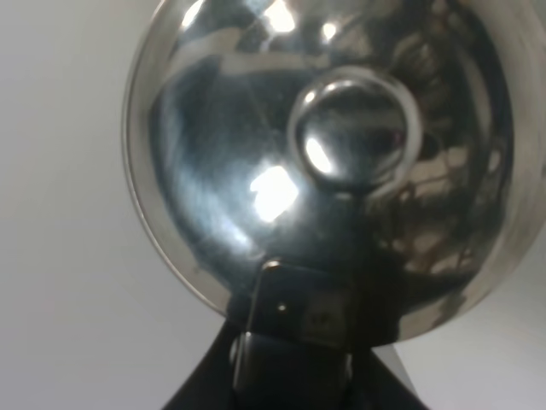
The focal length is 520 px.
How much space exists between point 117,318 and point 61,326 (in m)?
0.031

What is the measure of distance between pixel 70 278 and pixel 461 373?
195mm

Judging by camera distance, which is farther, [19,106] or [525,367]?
[19,106]

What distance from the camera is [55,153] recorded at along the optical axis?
0.900ft

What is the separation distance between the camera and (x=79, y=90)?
274mm

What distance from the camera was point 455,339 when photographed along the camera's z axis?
0.229 meters

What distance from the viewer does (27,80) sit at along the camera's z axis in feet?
0.918

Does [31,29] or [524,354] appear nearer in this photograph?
[524,354]

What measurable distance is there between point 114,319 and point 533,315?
191 mm

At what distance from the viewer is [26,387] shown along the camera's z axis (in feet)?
0.875

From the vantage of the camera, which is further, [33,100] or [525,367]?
[33,100]

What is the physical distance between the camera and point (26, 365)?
0.268m

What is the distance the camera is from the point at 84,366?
0.862 feet

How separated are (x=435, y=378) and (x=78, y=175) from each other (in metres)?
0.205

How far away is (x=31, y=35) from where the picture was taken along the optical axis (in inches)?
11.08

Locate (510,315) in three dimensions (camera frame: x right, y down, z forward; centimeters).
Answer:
(9.2, 4.2, 20.6)

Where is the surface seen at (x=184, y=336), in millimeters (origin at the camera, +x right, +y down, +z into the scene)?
(-45, 63, 254)

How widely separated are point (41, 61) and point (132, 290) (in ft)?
0.434

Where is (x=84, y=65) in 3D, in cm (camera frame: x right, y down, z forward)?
(-10.2, -7.5, 27.5)

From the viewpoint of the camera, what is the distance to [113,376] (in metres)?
0.259

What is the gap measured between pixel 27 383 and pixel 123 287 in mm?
71
